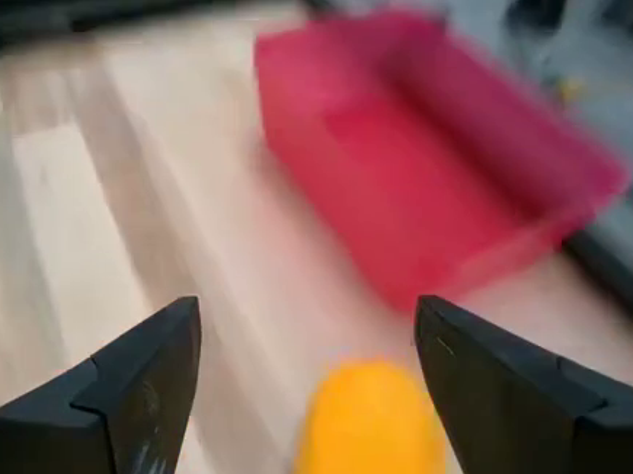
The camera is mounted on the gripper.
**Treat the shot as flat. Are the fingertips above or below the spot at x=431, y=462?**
above

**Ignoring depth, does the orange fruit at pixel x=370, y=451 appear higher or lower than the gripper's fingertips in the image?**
lower

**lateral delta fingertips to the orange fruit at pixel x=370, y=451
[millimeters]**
right 26

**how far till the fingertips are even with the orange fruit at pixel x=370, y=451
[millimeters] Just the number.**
35

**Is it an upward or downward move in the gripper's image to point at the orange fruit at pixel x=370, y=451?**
down

